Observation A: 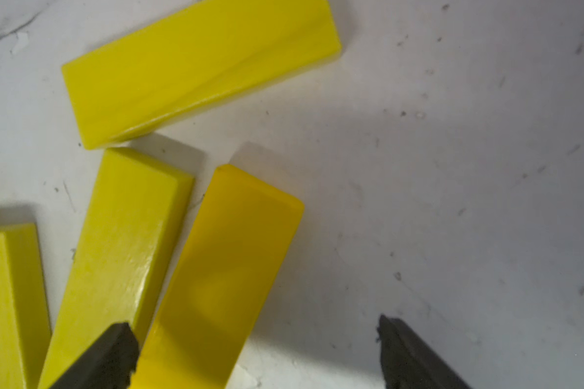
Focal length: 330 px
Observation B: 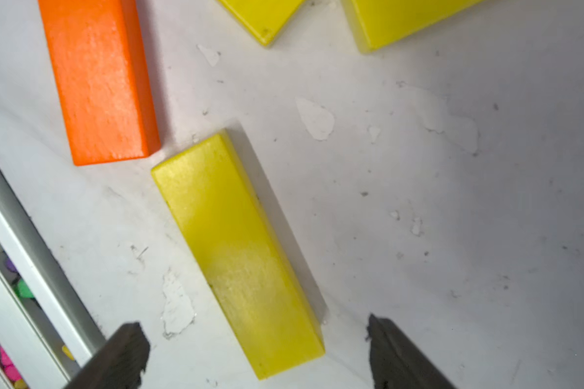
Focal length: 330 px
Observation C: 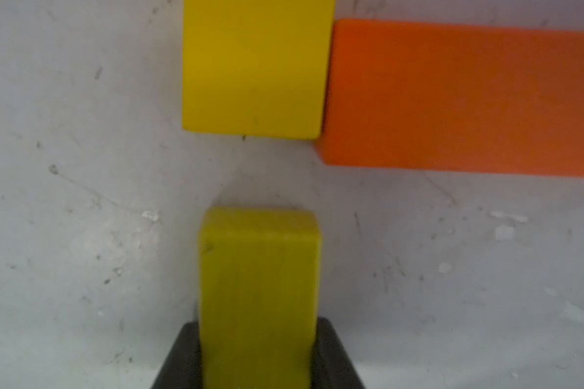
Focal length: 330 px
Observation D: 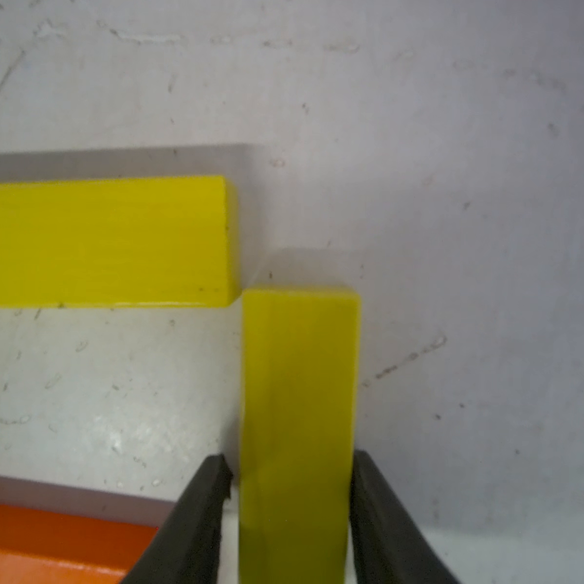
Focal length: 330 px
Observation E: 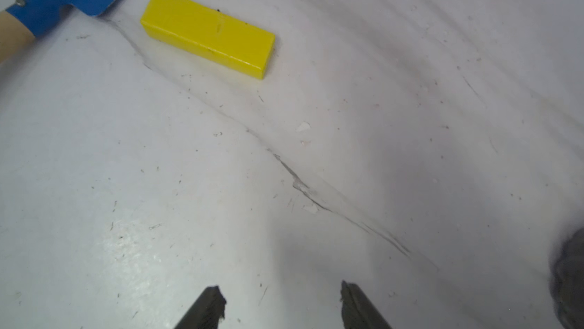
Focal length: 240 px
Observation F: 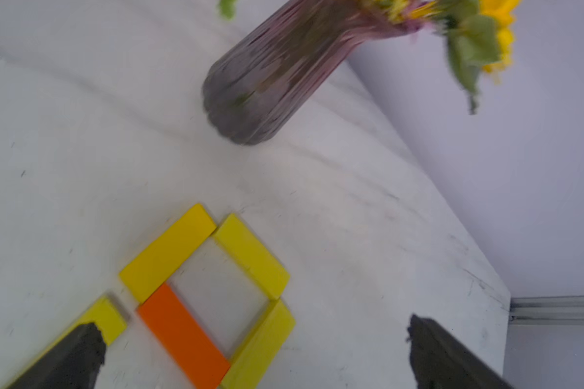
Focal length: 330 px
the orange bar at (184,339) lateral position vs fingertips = Left 2 inches.
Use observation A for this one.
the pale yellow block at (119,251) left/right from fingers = Left 2 inches.
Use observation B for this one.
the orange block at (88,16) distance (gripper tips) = 4 inches.
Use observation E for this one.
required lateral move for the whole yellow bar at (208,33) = Left.
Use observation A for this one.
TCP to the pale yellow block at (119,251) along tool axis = 1 inch.
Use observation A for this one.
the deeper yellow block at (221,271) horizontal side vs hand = Left.
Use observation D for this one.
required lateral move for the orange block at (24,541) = Left.
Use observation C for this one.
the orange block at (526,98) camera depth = 3 inches.
